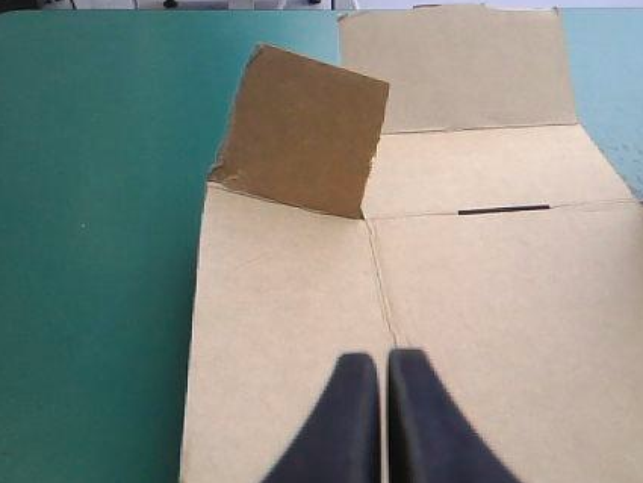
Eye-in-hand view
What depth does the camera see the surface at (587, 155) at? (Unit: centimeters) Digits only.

52

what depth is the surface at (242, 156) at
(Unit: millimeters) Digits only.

448

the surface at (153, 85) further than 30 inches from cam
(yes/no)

No.

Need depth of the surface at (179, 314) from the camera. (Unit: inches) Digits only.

16

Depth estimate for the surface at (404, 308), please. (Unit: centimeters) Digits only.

40

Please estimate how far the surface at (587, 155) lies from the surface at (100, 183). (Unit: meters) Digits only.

0.33

